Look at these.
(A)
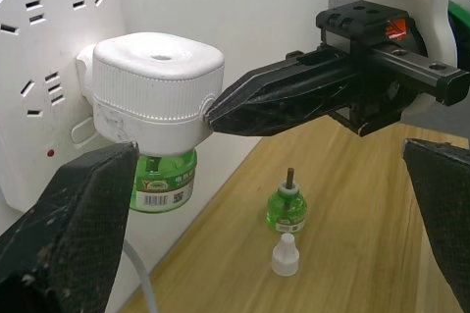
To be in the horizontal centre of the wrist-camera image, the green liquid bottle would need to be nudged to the right.
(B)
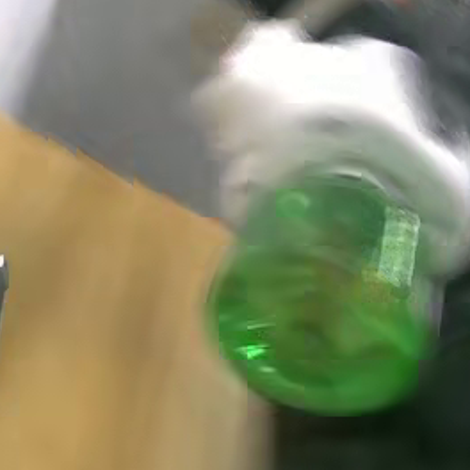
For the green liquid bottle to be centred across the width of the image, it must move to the left.
